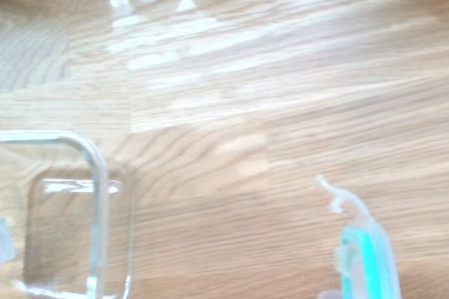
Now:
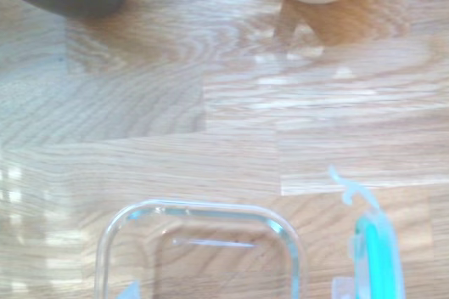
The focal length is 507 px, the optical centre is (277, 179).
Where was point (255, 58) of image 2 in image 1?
[111, 2]
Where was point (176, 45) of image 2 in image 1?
[50, 1]
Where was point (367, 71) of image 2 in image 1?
[208, 0]
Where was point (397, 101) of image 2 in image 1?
[235, 26]
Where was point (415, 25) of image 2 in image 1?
out of view
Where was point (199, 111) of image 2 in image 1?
[65, 59]
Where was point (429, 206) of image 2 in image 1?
[265, 132]
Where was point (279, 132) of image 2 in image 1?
[131, 70]
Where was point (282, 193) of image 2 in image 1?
[132, 130]
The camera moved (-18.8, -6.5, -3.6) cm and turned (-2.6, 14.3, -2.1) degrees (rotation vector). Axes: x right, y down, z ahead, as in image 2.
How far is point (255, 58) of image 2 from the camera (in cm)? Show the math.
Match in image 1: (111, 2)
Lens distortion: small
Corrected for the turn = (111, 2) rotated by (2.6, -14.3, 2.1) degrees = (-42, -58)
Parallax in x = -42 - 255 = -297 px
Pixels from centre = -42 - 277 = -319 px
Depth = (focal length × move right - pixels from centre × move ahead) / parallax = (507 × (-18.8) - (-319) × (-3.6)) / (-297) = (-9531.6 - 1148.4) / (-297) = -10680 / (-297) = 36.0 cm
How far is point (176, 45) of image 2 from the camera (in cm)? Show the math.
Match in image 1: (50, 1)
Lens distortion: small
Corrected for the turn = (50, 1) rotated by (2.6, -14.3, 2.1) degrees = (-123, -70)
Parallax in x = -123 - 176 = -299 px
Pixels from centre = -123 - 277 = -400 px
Depth = (focal length × move right - pixels from centre × move ahead) / parallax = (507 × (-18.8) - (-400) × (-3.6)) / (-299) = (-9531.6 - 1440) / (-299) = -10971.6 / (-299) = 36.7 cm
